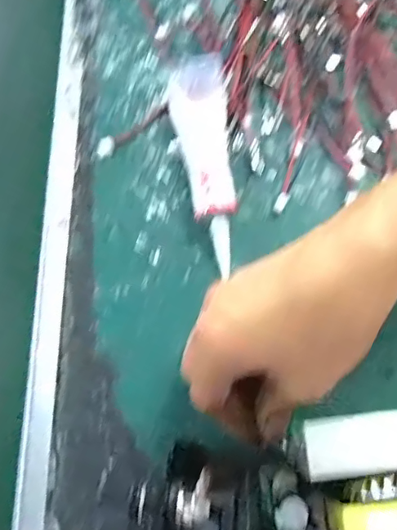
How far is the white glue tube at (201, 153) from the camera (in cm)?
33.5
